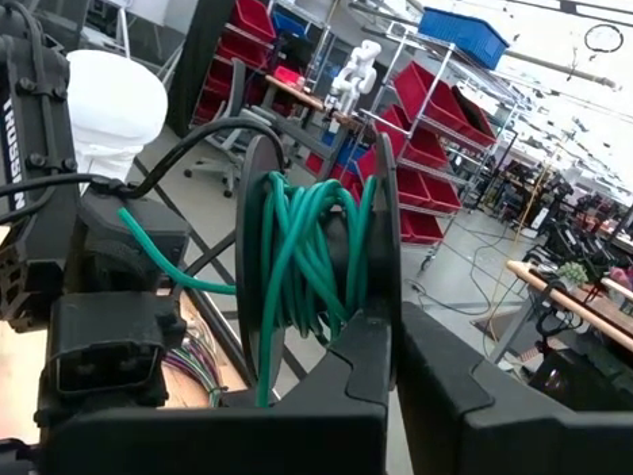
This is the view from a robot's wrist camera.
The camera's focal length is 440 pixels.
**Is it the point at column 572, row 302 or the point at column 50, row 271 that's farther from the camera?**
point at column 572, row 302

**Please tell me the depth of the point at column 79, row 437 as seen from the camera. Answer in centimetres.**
4

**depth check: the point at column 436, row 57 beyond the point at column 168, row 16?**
No

